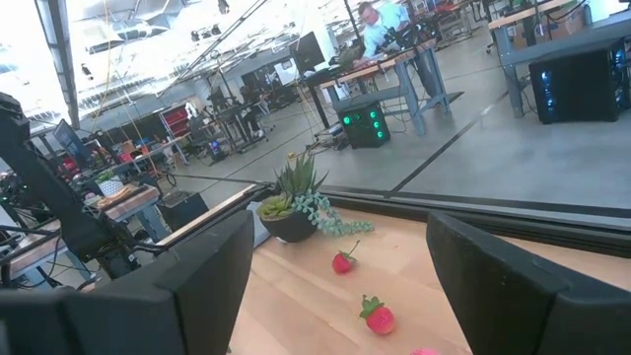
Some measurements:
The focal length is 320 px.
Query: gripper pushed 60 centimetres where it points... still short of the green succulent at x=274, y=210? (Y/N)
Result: N
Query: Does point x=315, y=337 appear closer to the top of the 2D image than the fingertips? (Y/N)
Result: N.
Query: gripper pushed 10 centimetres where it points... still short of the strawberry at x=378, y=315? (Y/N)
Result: Y
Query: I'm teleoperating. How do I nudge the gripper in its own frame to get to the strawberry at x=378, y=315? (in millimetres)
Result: The TCP reaches the strawberry at x=378, y=315 after a tool-frame translation of 51 millimetres to the right, 182 millimetres down and 151 millimetres forward.
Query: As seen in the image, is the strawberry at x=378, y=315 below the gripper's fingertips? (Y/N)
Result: Y.
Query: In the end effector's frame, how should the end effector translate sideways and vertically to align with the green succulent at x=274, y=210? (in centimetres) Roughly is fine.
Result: You'd move 8 centimetres to the left and 18 centimetres down.
